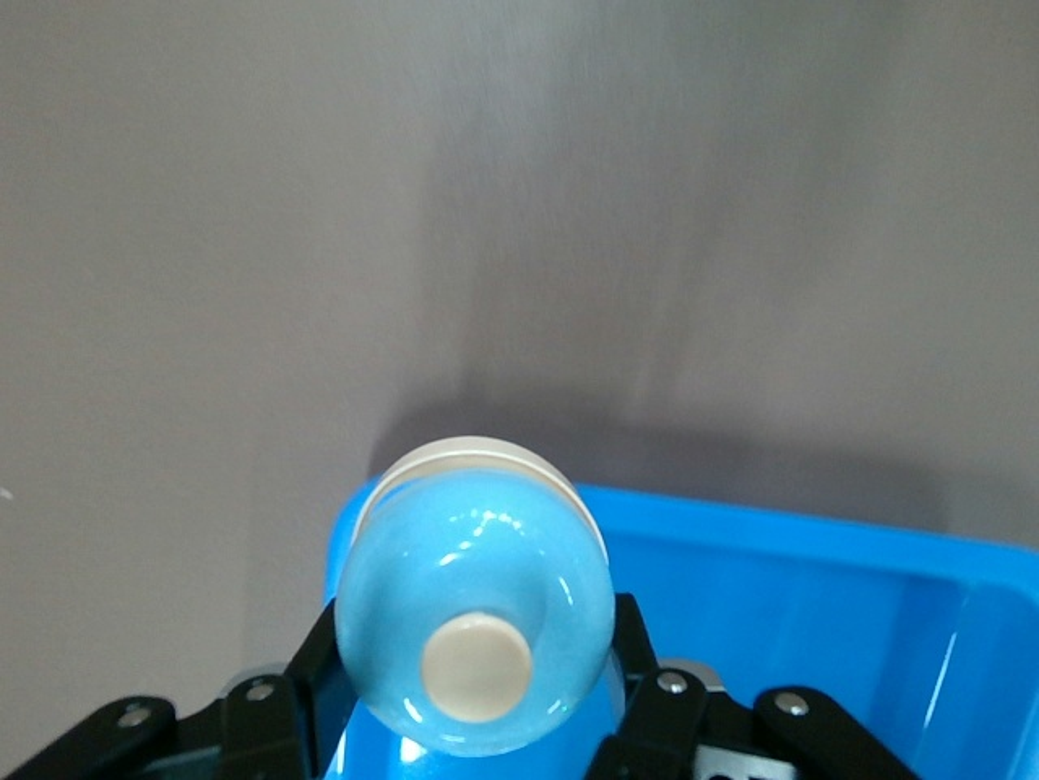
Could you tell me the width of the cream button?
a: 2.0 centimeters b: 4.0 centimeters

a: 2.0 centimeters

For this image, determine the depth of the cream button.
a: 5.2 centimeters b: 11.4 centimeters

b: 11.4 centimeters

